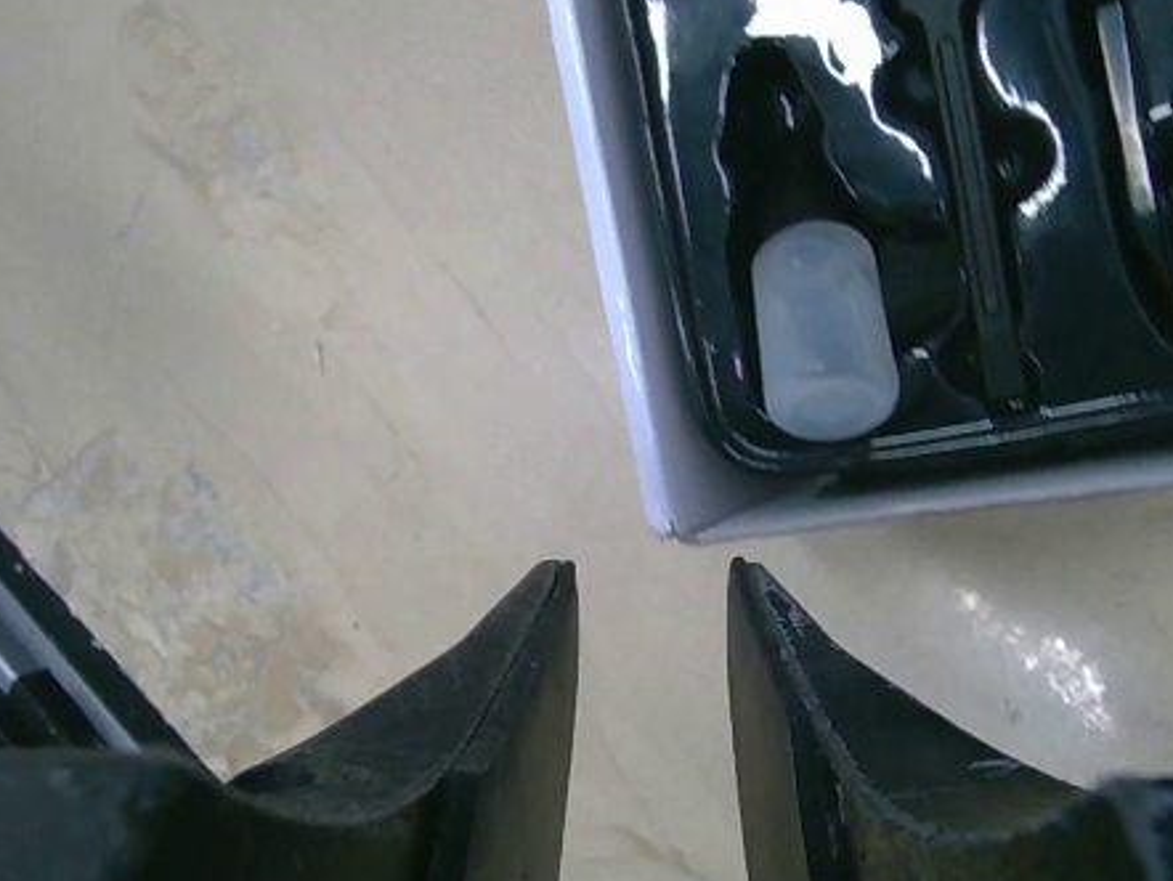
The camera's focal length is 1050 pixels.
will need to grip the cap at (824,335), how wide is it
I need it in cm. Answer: It's about 2.1 centimetres across.
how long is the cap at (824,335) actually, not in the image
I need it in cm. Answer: 3.6 centimetres.
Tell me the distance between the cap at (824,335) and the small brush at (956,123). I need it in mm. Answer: That's roughly 38 millimetres.
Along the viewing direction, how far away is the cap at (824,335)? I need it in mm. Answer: Its depth is about 164 millimetres.
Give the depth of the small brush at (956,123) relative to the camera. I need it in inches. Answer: Maybe 6.3 inches.
